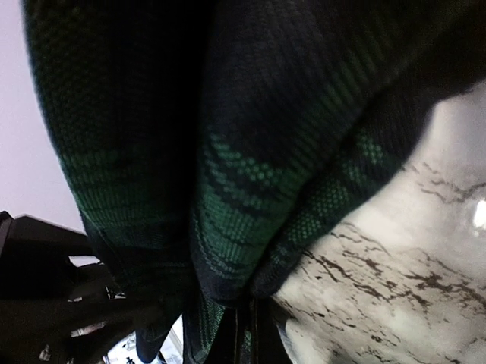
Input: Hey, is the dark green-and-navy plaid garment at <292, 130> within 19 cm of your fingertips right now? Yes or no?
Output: yes
